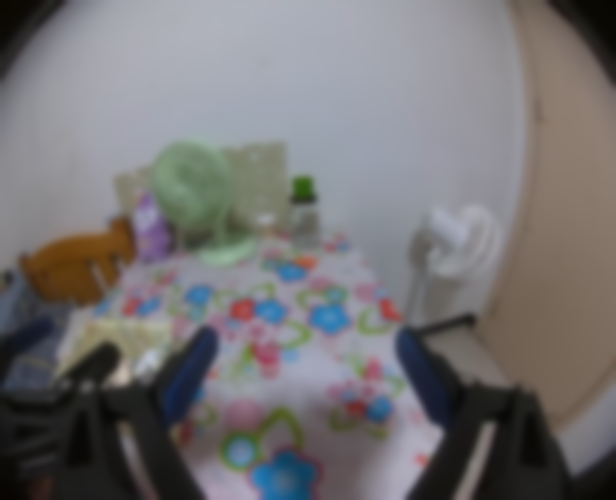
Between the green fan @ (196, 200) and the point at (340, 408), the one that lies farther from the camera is the green fan @ (196, 200).
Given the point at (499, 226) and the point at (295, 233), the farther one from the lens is the point at (499, 226).
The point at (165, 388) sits 6.4 cm from the camera.
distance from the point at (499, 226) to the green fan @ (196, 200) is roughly 122.0 cm
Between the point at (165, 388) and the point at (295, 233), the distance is 55.7 cm.
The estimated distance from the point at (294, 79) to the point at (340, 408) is 74.5 cm.
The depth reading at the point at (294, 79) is 51.2 cm.
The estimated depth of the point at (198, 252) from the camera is 62.3 cm.
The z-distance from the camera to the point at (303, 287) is 49.0 cm.
